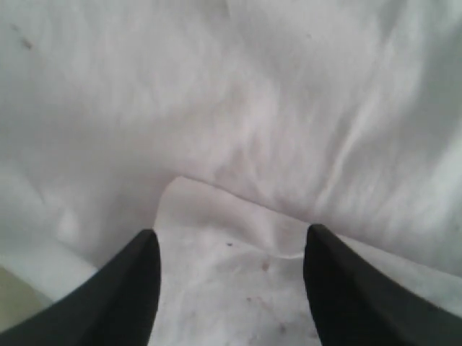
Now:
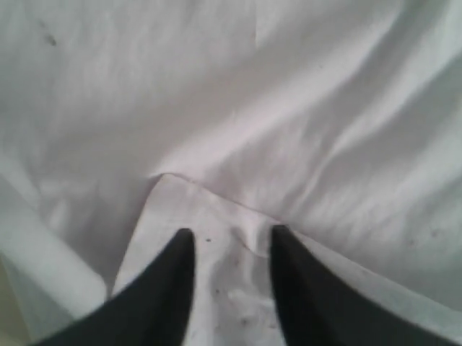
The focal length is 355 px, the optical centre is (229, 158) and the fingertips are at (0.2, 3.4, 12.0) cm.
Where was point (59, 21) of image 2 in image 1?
[30, 23]
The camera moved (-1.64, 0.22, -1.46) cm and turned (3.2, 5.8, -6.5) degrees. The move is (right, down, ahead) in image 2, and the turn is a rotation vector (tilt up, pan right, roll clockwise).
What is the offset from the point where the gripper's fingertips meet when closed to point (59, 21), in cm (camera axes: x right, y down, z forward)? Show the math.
Same point in image 1: (30, 23)
Lens distortion: small
Without the rotation = (30, 23) rotated by (-3.2, -5.8, 6.5) degrees = (2, 13)
Shift in x = 2 − 59 = -57 px
Pixels from centre = 2 − 229 = -227 px
Depth = (focal length × move right − pixels from centre × move ahead) ÷ shift = (355 × (-1.64) − (-227) × (-1.46)) ÷ (-57) = (-582.2 − 331.42) ÷ (-57) = -913.62 ÷ (-57) = 16.0 cm
Right of the camera = (x − centre x) × depth ÷ focal length = (59 − 229) × 16.0 ÷ 355 = -7.7 cm
Down from the camera = (y − centre y) × depth ÷ focal length = (21 − 158) × 16.0 ÷ 355 = -6.2 cm
From the fingertips = (right, down, depth) − fingertips = (-7.7, -6.2, 16.0) − (0.2, 3.4, 12.0) = (-7.9, -9.6, 4.0) cm
Would the fingertips close on that exact spot? no
